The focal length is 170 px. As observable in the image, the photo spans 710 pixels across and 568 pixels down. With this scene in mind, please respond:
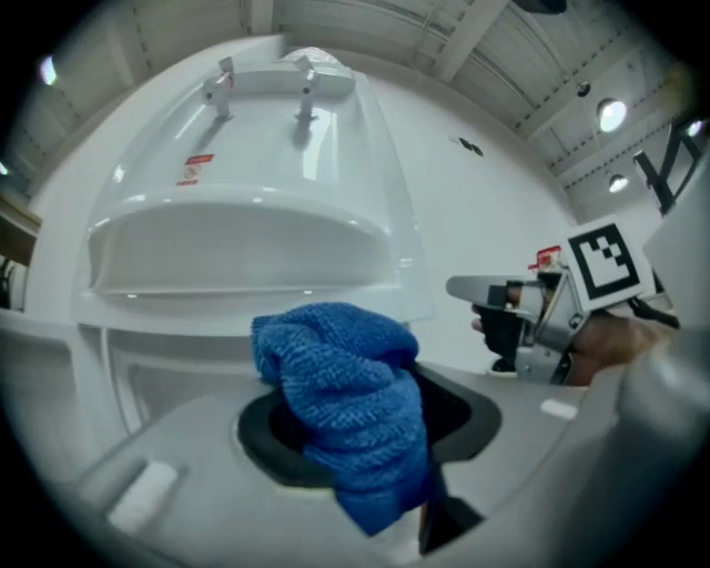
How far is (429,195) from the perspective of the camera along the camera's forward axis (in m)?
0.528

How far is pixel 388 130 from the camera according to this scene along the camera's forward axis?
1.907 ft

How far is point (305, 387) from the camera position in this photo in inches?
2.40

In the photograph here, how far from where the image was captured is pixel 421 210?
1.616 ft

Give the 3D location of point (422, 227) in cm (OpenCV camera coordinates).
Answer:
(18.4, -17.0, 47.4)

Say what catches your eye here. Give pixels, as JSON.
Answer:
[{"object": "taps", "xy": [306, 95]}]

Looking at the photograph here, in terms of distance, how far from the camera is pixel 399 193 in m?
0.484

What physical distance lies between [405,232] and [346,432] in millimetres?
463

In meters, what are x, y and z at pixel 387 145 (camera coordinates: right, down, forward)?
(0.105, -0.549, 0.547)

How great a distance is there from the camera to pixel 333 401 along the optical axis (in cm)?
6.2

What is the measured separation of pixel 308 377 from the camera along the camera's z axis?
6.1 centimetres

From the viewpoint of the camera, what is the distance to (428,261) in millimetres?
453
